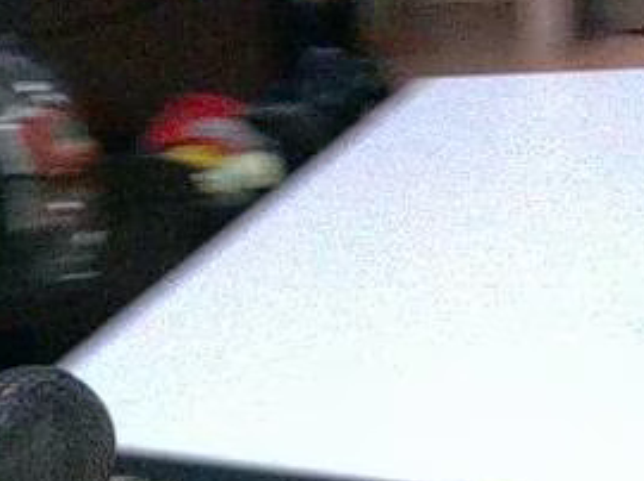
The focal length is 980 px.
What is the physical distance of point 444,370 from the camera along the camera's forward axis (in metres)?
0.42

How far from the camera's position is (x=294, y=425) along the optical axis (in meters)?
0.40

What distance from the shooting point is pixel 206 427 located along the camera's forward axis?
41.1 centimetres

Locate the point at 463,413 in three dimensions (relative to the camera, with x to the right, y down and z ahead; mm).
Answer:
(57, 70, 386)

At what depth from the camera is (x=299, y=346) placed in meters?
0.47

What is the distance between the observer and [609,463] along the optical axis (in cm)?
33.7

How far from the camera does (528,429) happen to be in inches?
14.42

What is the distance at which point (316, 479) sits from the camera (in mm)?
367

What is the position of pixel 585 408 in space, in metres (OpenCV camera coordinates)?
(0.103, 0.066, 0.373)

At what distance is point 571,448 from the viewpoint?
34.9 centimetres

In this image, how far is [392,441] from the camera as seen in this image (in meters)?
0.38

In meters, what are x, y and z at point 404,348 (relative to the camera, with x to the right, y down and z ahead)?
(0.038, 0.050, 0.445)
